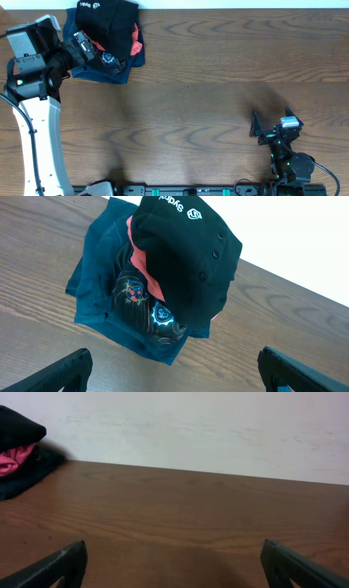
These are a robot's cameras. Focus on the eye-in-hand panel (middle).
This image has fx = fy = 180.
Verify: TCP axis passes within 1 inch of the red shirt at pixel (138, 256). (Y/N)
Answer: N
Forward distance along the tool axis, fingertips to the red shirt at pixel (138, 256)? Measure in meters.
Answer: 0.229 meters
